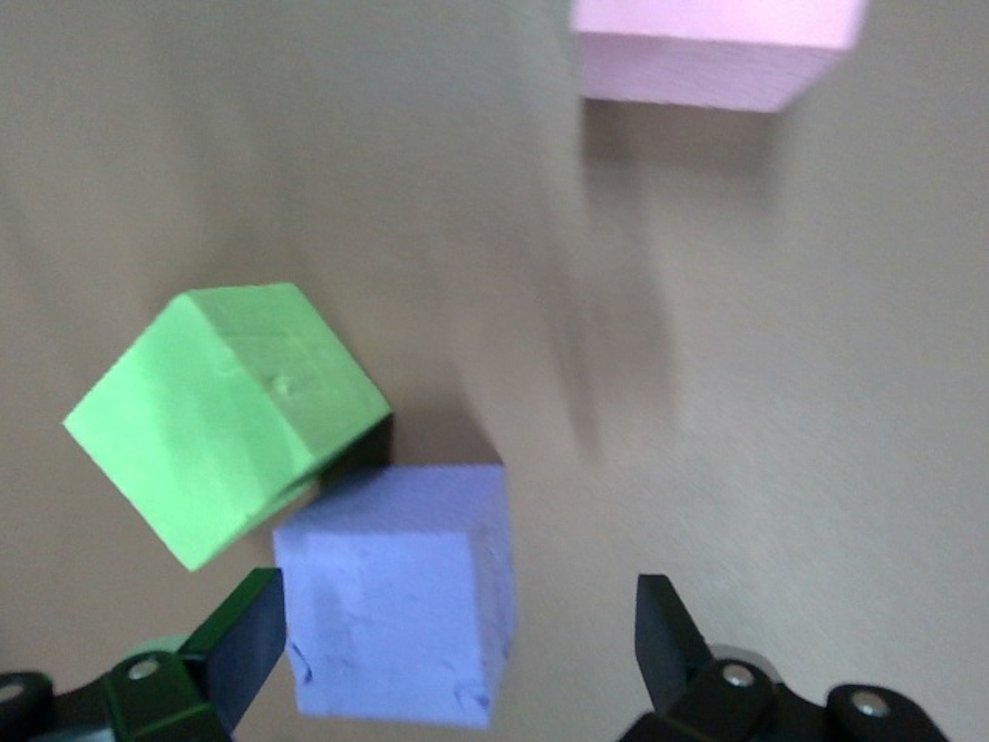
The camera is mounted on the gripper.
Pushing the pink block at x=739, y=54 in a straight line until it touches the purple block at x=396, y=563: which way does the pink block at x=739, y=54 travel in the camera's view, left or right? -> Left.
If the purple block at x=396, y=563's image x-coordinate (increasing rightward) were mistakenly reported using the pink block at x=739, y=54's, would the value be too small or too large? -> Too large.
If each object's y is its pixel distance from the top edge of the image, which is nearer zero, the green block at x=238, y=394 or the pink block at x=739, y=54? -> The pink block.
